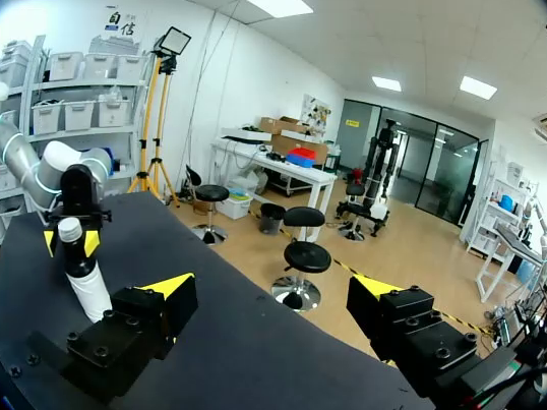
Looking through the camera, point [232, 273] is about 0.47m away.
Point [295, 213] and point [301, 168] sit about 0.68m from each other.
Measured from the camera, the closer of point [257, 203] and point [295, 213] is point [295, 213].
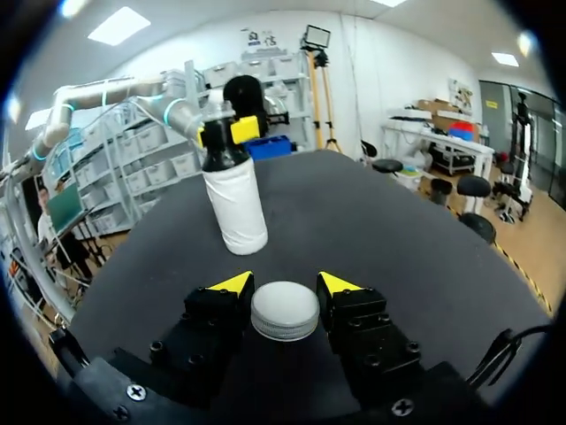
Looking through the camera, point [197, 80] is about 1.55m away.
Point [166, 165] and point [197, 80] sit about 1.02m from each other.
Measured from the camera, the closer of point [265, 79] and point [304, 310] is point [304, 310].
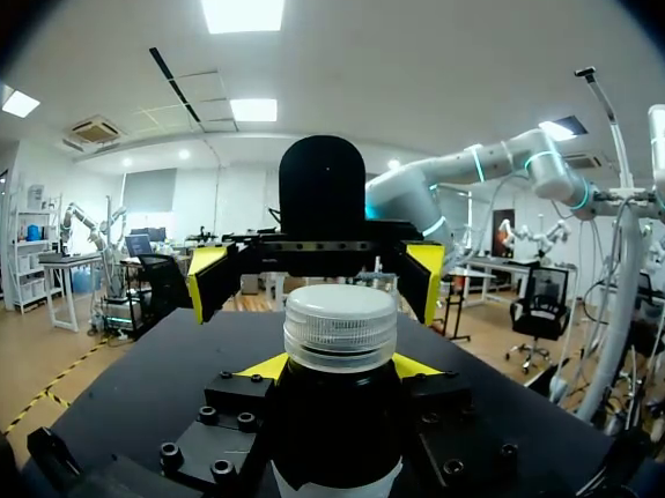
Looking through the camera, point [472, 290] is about 4.52m away.
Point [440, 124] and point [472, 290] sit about 3.49m from each other.
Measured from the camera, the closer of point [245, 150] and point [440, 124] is point [440, 124].
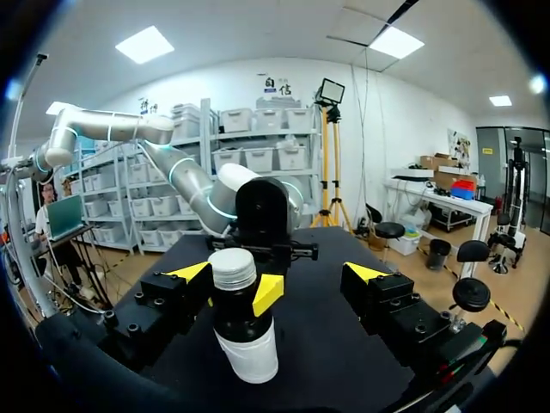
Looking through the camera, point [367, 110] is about 2.12m away.
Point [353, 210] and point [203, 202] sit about 2.37m from each other.
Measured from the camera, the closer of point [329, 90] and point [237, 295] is point [237, 295].
